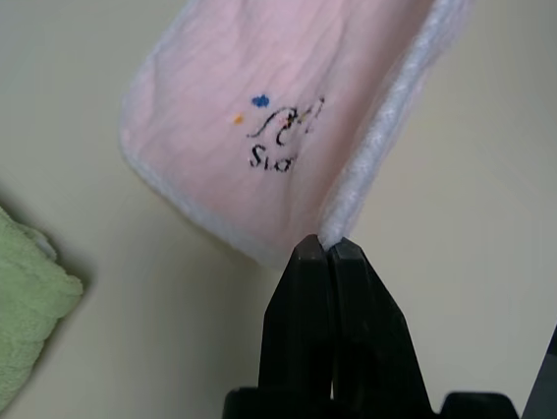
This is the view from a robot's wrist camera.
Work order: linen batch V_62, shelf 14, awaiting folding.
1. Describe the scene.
A black gripper is pinching the white-trimmed edge of a pink cloth with small embroidery on it. A green fuzzy cloth lies off to the left, and the surface beneath is plain and pale.
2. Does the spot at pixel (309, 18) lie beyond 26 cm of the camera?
no
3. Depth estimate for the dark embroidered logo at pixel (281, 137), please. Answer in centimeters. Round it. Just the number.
19
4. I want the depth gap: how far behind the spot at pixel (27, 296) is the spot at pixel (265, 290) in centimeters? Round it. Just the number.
4
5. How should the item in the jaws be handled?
Keep a firm pinch on its edge and move it slowly so the soft fabric doesn't slip or snag.
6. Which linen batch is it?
The linen batch is V_62.
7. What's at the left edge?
A green fuzzy cloth
